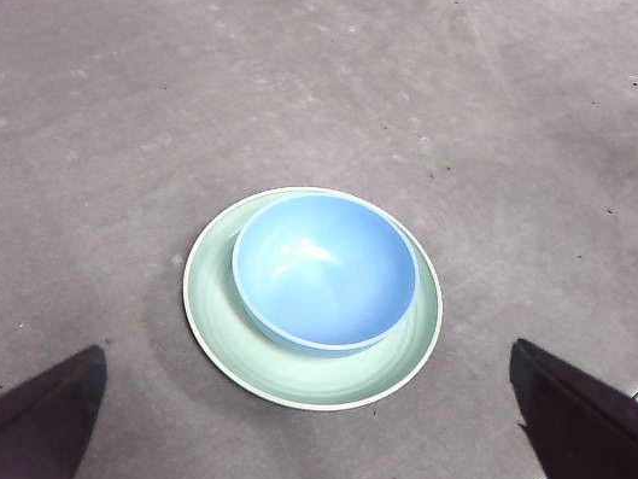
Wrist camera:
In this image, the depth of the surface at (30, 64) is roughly 22.3 in.
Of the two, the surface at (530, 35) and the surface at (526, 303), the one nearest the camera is the surface at (526, 303).
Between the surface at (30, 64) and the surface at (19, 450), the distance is 22.8 in.
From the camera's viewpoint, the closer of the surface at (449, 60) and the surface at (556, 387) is the surface at (556, 387).
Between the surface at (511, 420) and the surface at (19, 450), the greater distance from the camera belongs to the surface at (511, 420).
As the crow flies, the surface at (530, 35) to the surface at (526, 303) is 17.6 in.
